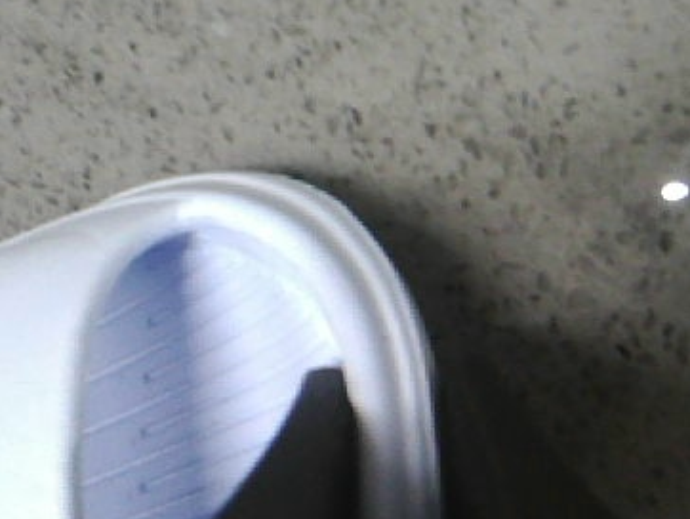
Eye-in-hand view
[request] Nearer to camera: pixel (161, 331), or pixel (391, 277)?
[reply] pixel (391, 277)
[request] What's the range from the camera to pixel (591, 279)? A rough figure will do.
[reply] approximately 133 mm
[request] how far is it pixel (31, 111) to pixel (391, 277)
A rough figure will do.
[reply] approximately 117 mm
[request] Tell me which of pixel (324, 220) and pixel (31, 111) sits nearer to the lens.
[reply] pixel (324, 220)
[request] Give me the range from the camera to pixel (426, 115). A rough figure will do.
[reply] approximately 153 mm
[request] How far do you reckon pixel (324, 220) is from pixel (161, 331)? A rough figure will do.
[reply] approximately 39 mm
[request] Given 300 mm, is pixel (311, 14) nearer the camera than that? Return a boolean.
[reply] true
[request] dist pixel (311, 14) to pixel (591, 279)? A rough figure will do.
[reply] approximately 74 mm
